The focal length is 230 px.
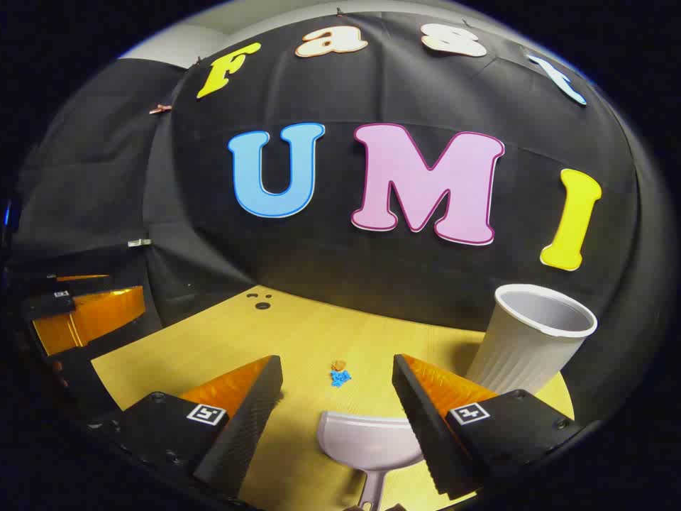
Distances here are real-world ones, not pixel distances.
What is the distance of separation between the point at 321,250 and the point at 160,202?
579 mm

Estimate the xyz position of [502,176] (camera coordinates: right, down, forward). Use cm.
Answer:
(41.3, -23.1, 43.7)

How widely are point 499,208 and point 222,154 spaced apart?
2.861 feet

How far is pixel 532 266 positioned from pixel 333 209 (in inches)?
24.26

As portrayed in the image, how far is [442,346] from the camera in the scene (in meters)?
0.543

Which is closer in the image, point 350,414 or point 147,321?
point 350,414

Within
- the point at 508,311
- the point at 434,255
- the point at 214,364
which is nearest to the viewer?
the point at 508,311

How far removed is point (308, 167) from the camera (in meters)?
0.599

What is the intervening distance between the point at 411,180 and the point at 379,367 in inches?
20.49

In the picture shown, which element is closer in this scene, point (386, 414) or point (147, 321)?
point (386, 414)

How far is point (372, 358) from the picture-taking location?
49.8cm

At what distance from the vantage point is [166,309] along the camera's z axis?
2.075ft

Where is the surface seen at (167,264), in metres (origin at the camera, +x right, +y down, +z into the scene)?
(-0.586, 0.030, 0.605)

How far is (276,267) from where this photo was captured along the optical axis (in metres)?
0.775

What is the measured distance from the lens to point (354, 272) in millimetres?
681

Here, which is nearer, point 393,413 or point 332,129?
point 393,413

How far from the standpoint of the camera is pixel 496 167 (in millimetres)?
435

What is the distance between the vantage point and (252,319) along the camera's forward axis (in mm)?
624

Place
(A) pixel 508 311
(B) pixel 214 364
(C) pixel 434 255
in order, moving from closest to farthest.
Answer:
(A) pixel 508 311, (B) pixel 214 364, (C) pixel 434 255

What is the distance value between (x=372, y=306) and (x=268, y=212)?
47.5cm

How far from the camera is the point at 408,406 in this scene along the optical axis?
94 millimetres

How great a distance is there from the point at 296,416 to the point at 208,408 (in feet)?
1.150

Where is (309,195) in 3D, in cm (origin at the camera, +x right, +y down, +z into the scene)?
(-8.9, -19.7, 63.1)
